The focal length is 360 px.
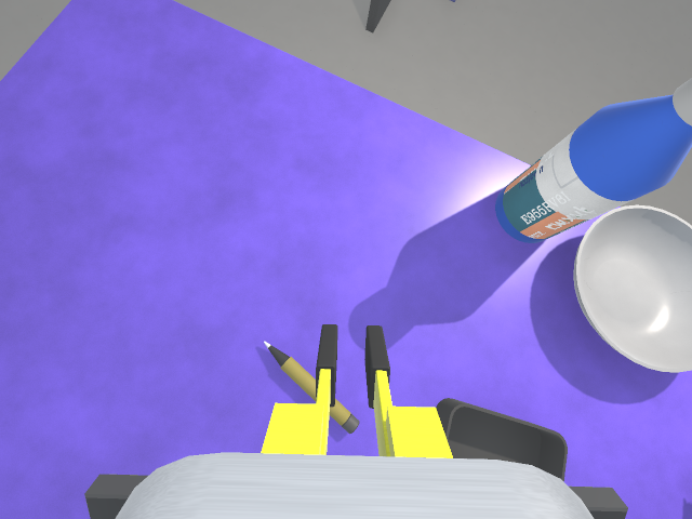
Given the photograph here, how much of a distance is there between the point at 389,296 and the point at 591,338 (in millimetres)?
200

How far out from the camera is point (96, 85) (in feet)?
1.17

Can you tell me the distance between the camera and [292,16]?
1.32 m

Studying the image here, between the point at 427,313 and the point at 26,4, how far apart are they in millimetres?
1727

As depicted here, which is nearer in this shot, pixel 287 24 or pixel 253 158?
pixel 253 158

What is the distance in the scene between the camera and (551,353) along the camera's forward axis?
338mm

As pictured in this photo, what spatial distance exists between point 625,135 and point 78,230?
0.43 m

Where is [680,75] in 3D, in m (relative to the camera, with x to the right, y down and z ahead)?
(1.340, -0.738, 1.441)

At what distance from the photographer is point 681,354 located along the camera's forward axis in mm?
323

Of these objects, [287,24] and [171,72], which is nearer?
[171,72]

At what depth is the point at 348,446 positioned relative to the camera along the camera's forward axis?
0.991 feet

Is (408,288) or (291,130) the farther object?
(291,130)

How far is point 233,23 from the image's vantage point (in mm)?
1289

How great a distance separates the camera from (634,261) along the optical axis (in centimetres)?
36.5

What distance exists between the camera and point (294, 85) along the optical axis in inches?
14.91

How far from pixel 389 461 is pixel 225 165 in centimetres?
33.3

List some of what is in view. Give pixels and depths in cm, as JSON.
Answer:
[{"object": "bottle", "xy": [599, 167], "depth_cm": 24.2}, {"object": "marker", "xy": [309, 388], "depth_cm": 29.8}, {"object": "bowl", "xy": [639, 284], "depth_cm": 35.9}]

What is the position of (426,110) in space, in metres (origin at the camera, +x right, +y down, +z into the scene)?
(0.287, -0.530, 1.282)
